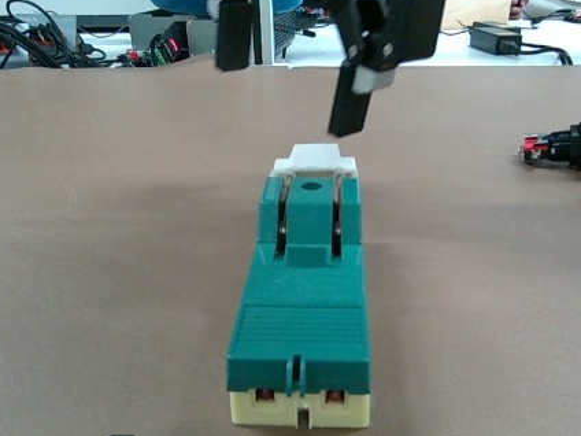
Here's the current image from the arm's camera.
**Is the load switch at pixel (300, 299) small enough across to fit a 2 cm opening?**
no

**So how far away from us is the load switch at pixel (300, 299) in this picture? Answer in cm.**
around 17.8 cm

